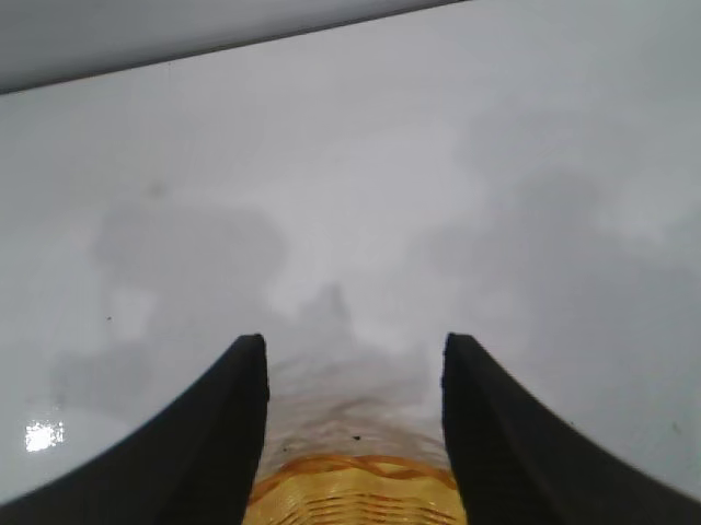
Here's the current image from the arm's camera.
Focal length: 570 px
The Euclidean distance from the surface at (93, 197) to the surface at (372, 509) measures 7.8 inches.
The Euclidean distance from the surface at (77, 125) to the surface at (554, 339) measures 10.2 inches.
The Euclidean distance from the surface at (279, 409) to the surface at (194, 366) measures 1.8 inches.
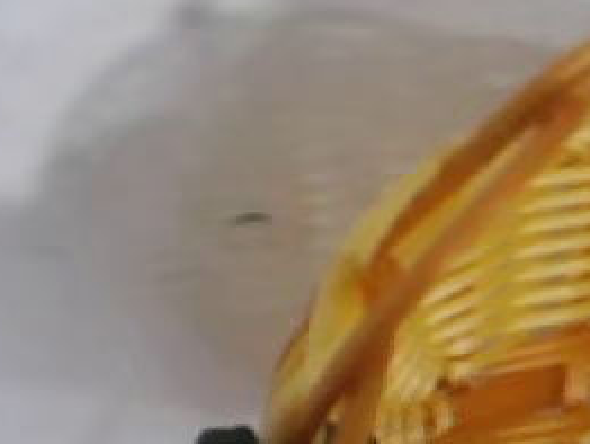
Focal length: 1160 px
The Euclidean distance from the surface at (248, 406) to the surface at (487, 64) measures 3.2 inches.
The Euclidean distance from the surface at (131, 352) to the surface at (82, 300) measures 0.5 inches.
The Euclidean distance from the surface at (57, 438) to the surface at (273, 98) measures 2.9 inches.
